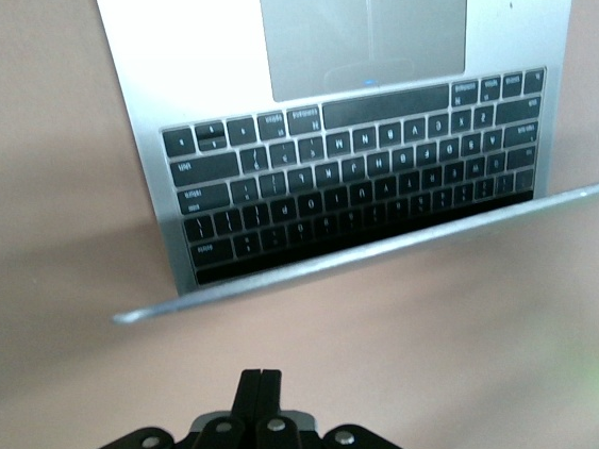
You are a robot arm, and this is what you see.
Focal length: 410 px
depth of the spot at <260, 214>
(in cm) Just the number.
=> 27
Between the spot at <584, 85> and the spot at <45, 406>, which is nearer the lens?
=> spot at <45, 406>
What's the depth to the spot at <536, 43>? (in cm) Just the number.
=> 30
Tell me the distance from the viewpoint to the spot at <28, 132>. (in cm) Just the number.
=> 22
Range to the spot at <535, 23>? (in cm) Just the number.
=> 29
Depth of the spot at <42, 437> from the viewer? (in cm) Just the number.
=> 28
